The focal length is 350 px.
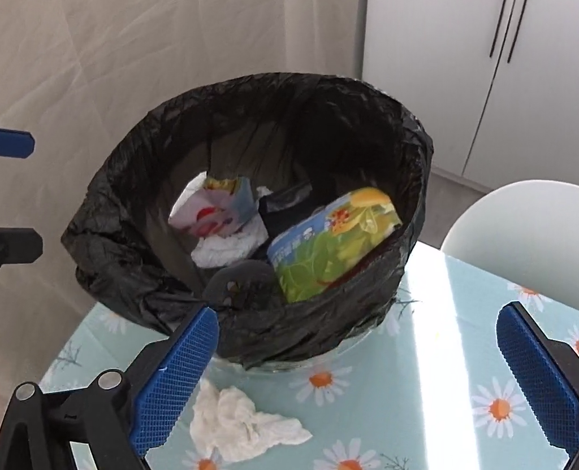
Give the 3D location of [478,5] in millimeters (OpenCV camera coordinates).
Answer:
(557, -715, 785)

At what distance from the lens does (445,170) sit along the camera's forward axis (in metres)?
1.36

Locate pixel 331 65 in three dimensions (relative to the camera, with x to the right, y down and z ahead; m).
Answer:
(0.121, -0.553, 1.041)

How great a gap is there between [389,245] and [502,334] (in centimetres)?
9.5

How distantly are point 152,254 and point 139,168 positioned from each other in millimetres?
98

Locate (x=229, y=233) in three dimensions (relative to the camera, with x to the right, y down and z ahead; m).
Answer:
(-0.064, -0.001, 0.365)

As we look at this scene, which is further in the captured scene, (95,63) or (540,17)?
(540,17)

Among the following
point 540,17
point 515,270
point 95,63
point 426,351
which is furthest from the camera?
point 540,17

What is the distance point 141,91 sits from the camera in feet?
1.77

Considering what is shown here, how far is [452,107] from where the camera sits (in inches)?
44.20

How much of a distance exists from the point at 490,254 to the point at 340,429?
0.29m

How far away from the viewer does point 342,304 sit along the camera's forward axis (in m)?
0.17

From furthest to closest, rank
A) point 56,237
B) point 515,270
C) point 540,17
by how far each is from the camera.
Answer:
1. point 540,17
2. point 56,237
3. point 515,270

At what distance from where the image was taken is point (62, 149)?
1.496 feet

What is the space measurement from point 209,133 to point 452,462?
15.39 inches

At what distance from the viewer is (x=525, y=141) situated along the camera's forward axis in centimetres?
102.0

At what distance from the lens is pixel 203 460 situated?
27.7 cm

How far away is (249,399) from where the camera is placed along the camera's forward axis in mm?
290

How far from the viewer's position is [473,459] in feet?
0.80

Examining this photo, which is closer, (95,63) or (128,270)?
(128,270)

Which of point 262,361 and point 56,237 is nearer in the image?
point 262,361

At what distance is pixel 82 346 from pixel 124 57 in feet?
1.42

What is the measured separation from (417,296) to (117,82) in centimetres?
54.8
